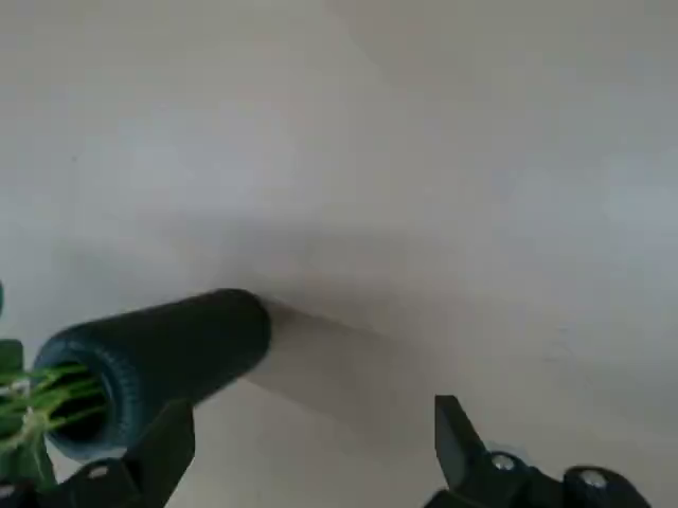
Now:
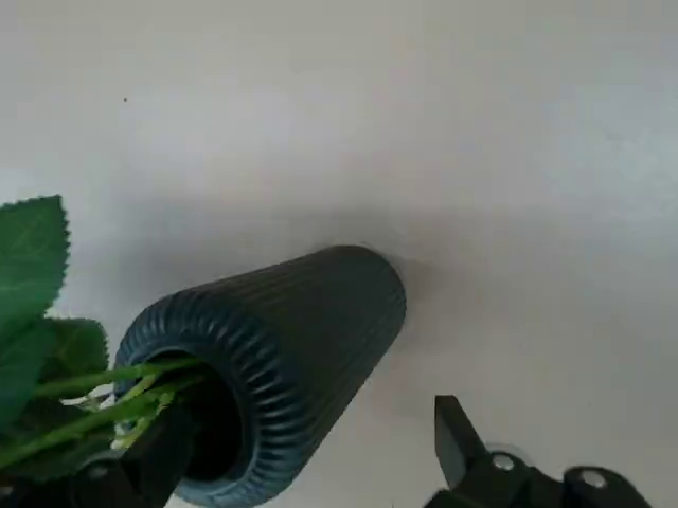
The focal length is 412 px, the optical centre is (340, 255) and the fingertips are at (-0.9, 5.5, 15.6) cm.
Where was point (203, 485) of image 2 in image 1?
[82, 444]
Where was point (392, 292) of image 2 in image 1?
[255, 335]
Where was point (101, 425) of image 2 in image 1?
[16, 409]
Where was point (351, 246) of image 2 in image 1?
[234, 289]
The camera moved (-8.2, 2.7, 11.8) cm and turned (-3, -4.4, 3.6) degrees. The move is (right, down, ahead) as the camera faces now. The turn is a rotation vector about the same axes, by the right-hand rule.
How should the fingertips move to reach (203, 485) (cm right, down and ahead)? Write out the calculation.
Match in image 1: (82, 444)
Lens distortion: small
Without the rotation = (82, 444) rotated by (3, 4.4, -3.6) degrees = (140, 425)
Parallax in x = 140 - 203 = -63 px
Pixels from centre = 140 - 340 = -200 px
Depth = (focal length · move right - pixels from centre · move ahead) / parallax = (412 · (-8.2) - (-200) · 11.8) / (-63) = (-3378.4 - (-2360)) / (-63) = -1018.4 / (-63) = 16.2 cm
Right of the camera = (x - centre x) · depth / focal length = (203 - 340) · 16.2 / 412 = -5.4 cm
Down from the camera = (y - centre y) · depth / focal length = (485 - 255) · 16.2 / 412 = 9.0 cm
From the fingertips = (right, down, depth) - fingertips = (-5.4, 9.0, 16.2) - (-0.9, 5.5, 15.6) = (-4.5, 3.5, 0.6) cm
Is that point where the fingertips would close? no
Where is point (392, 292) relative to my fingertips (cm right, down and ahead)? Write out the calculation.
Match in image 1: (255, 335)
Lens distortion: small
Without the rotation = (255, 335) rotated by (3, 4.4, -3.6) degrees = (293, 316)
Parallax in x = 293 - 392 = -99 px
Pixels from centre = 293 - 340 = -47 px
Depth = (focal length · move right - pixels from centre · move ahead) / parallax = (412 · (-8.2) - (-47) · 11.8) / (-99) = (-3378.4 - (-554.6)) / (-99) = -2823.8 / (-99) = 28.5 cm
Right of the camera = (x - centre x) · depth / focal length = (392 - 340) · 28.5 / 412 = 3.6 cm
Down from the camera = (y - centre y) · depth / focal length = (292 - 255) · 28.5 / 412 = 2.6 cm
From the fingertips = (right, down, depth) - fingertips = (3.6, 2.6, 28.5) - (-0.9, 5.5, 15.6) = (4.5, -2.9, 12.9) cm
Is that point where the fingertips would close? no
